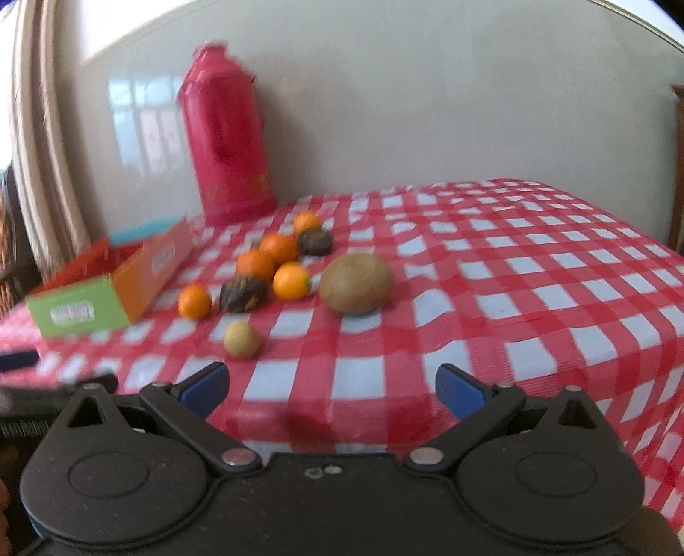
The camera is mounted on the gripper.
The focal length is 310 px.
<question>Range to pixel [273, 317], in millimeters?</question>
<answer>259</answer>
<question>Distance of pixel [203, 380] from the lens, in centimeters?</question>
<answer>10.3</answer>
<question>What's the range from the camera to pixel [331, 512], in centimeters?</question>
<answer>4.3</answer>
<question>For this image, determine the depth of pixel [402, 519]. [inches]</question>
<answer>1.6</answer>
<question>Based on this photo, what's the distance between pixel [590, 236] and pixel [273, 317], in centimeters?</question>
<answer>38.5</answer>
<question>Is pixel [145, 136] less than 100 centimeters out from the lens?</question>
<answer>Yes.</answer>
